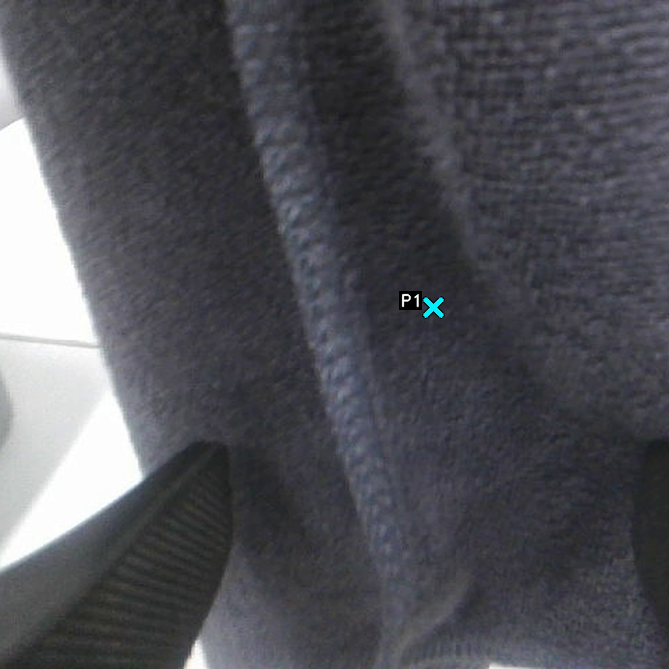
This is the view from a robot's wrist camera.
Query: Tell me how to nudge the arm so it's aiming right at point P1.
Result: Left by 0.0 cm, then up by 3.3 cm
